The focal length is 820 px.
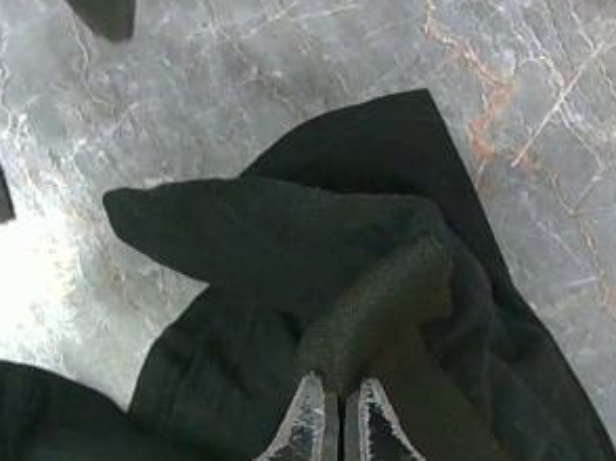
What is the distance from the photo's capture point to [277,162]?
11.25 inches

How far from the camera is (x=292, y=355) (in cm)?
27.4

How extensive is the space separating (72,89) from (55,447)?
0.434 feet

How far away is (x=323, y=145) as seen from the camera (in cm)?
28.8

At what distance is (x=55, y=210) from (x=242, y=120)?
0.07 metres

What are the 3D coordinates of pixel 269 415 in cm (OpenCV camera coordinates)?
(-1.3, 6.1, 26.8)

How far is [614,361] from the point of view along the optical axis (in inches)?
11.04

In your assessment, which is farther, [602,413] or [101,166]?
[101,166]

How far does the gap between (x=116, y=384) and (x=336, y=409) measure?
0.17 meters

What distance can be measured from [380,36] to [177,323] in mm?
130

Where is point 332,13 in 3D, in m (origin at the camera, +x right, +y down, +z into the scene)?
(0.010, -0.081, 0.315)

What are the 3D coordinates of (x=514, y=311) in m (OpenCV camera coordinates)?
(0.071, 0.028, 0.278)

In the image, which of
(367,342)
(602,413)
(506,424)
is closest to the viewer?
(367,342)

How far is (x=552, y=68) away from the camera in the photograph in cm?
30.7

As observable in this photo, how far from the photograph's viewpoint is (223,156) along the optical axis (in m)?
0.30

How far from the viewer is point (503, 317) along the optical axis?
276mm

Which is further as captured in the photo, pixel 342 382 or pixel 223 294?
pixel 223 294

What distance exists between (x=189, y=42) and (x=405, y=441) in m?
0.23

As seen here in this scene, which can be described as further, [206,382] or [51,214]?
[51,214]

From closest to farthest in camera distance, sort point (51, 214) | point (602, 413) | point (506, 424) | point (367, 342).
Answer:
point (367, 342) < point (506, 424) < point (602, 413) < point (51, 214)

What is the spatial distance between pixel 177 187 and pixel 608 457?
171 millimetres

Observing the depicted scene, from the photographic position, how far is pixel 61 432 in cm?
26.2

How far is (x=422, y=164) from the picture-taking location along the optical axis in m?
0.29
